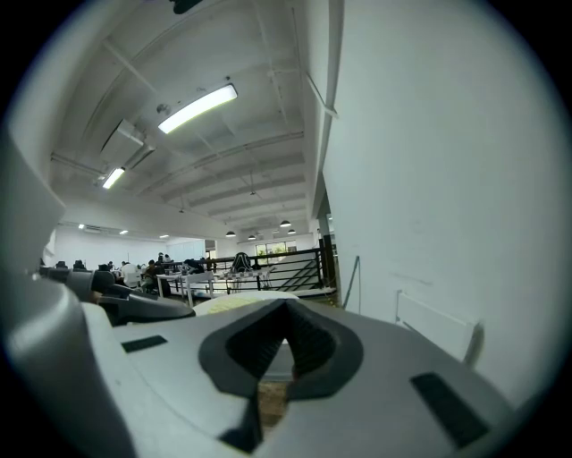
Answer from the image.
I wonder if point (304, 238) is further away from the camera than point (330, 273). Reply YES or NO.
YES

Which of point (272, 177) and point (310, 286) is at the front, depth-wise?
Looks like point (310, 286).

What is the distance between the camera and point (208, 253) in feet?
Around 16.1 ft.

